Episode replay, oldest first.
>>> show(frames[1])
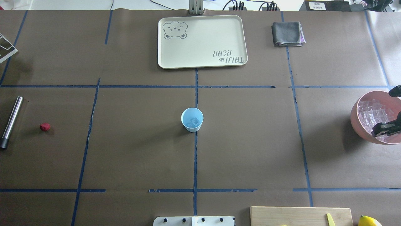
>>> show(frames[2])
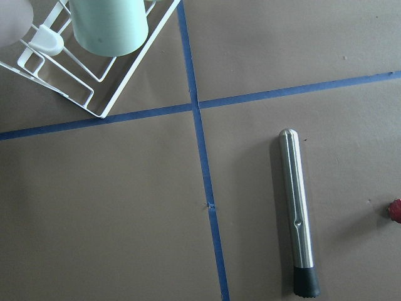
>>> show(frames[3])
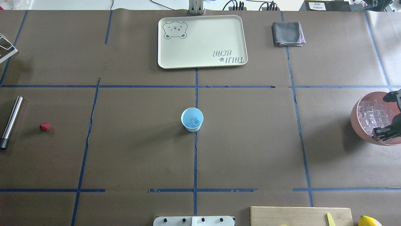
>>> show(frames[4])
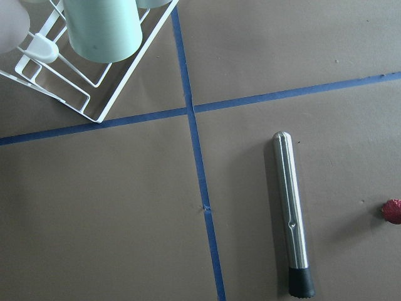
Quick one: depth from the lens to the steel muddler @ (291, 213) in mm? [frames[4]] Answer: 367 mm
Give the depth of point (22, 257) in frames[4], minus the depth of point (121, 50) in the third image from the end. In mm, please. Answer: 95 mm
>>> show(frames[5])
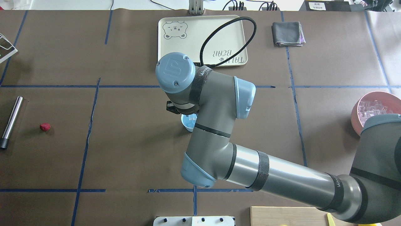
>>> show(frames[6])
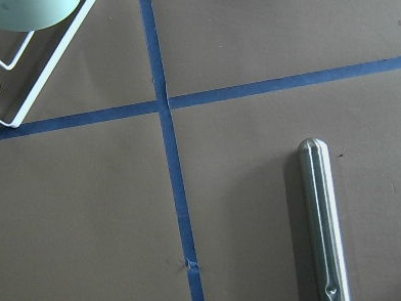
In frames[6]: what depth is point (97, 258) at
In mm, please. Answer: 380 mm
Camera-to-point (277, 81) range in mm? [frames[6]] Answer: 396 mm
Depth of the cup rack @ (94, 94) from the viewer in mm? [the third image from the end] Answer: 388 mm
